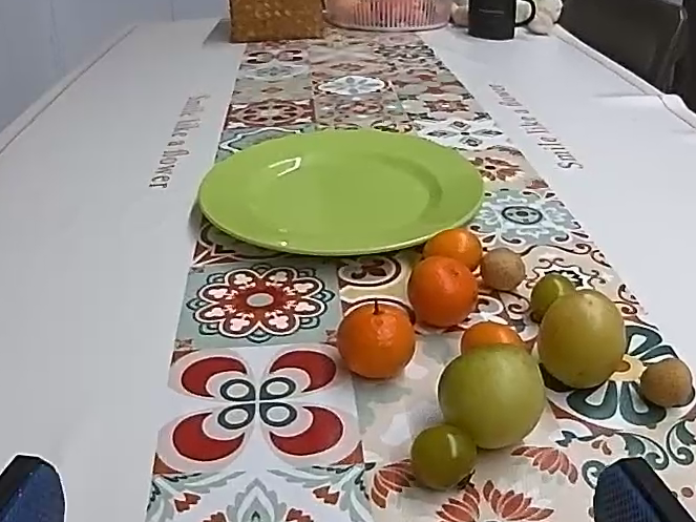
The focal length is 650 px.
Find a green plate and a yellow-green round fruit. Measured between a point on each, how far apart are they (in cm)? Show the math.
Green plate: pixel (327, 193), depth: about 51.5 cm
Yellow-green round fruit: pixel (584, 330), depth: about 30.4 cm
Difference in the image plane: about 15.9 cm
Depth difference = 51.5 - 30.4 = 21.1 cm
Straight-line distance = sqrt(difference in the image plane^2 + depth difference^2) = sqrt(15.9^2 + 21.1^2) = 26.4 cm
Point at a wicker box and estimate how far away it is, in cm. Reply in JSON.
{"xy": [269, 3], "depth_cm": 100.5}
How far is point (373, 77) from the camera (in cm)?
82.3
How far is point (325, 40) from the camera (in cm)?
102.9
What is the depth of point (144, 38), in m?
1.148
